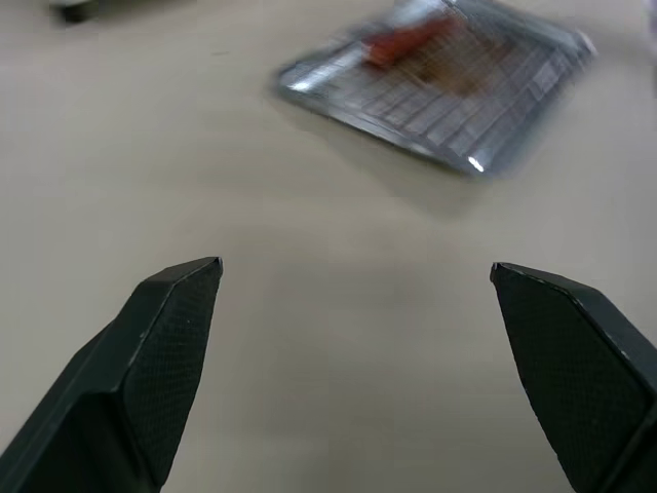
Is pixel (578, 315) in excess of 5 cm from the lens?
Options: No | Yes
Yes
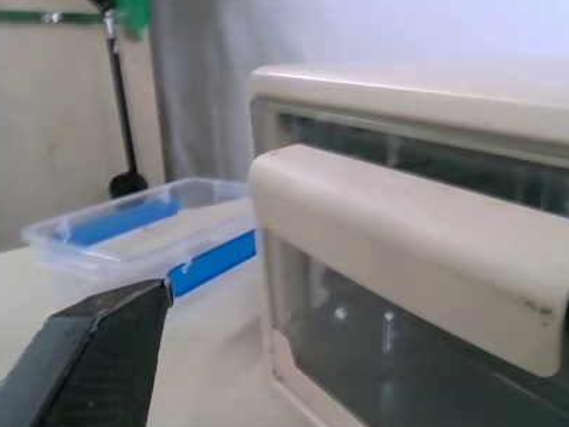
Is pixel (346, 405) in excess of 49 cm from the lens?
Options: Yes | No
No
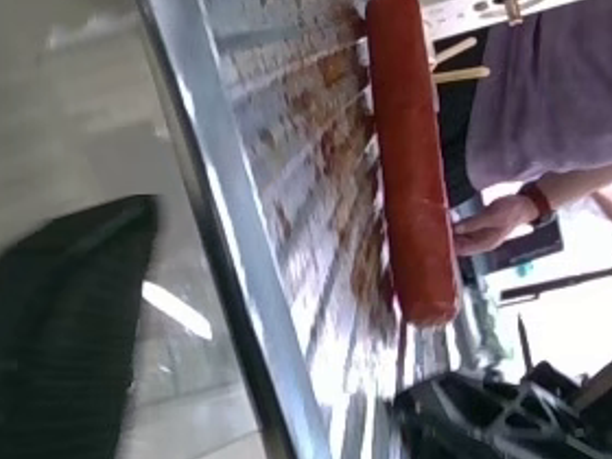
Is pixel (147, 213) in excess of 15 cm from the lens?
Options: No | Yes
No
